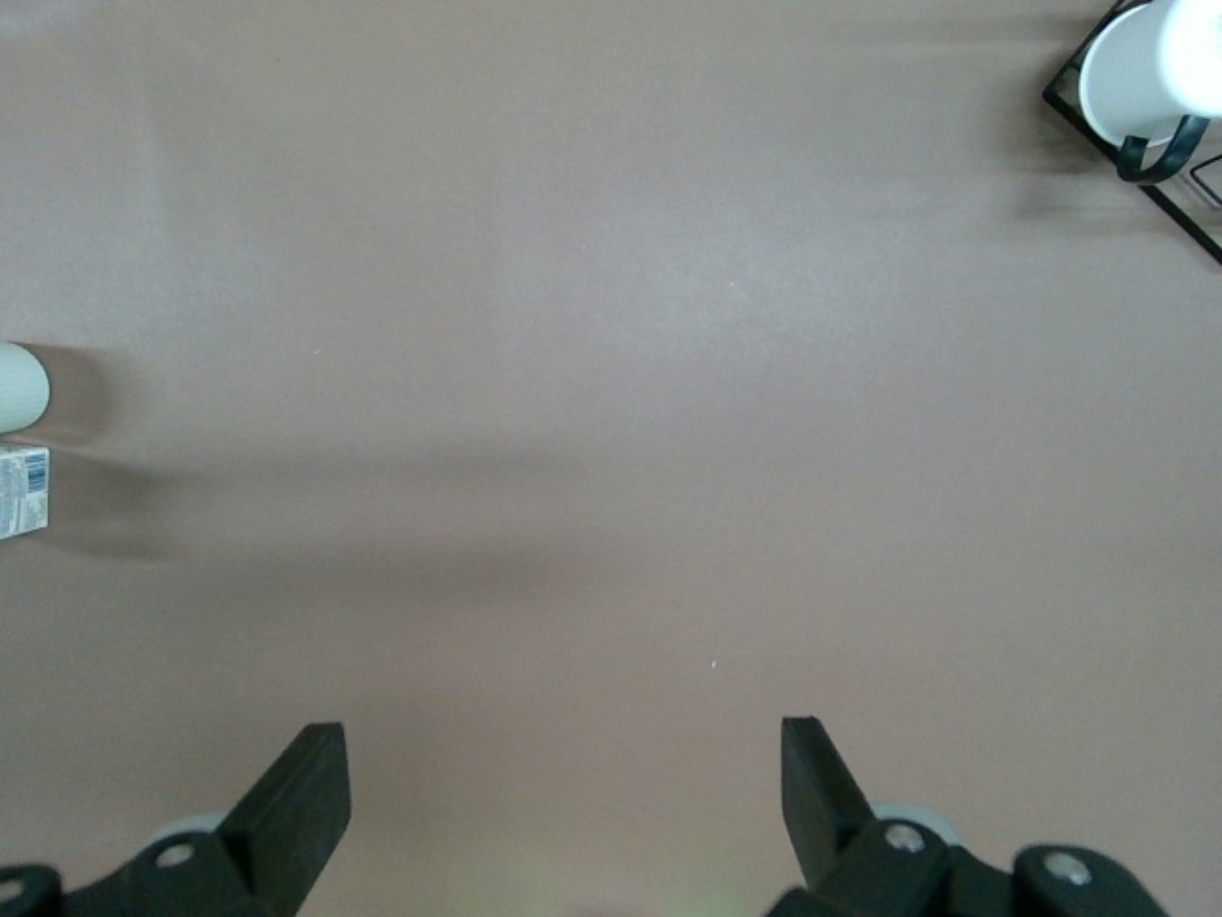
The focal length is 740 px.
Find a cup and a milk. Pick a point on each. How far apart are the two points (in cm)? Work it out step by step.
Cup: pixel (21, 388), depth ≈ 60.4 cm
Milk: pixel (23, 490), depth ≈ 62.2 cm
Gap across the image ≈ 8.5 cm
Depth gap = 62.2 - 60.4 = 1.8 cm
Distance = √(gap across the image² + depth gap²) = √(8.5² + 1.8²) = 8.7 cm
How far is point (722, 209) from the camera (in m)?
0.608
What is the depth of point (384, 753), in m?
0.677
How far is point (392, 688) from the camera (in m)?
0.668
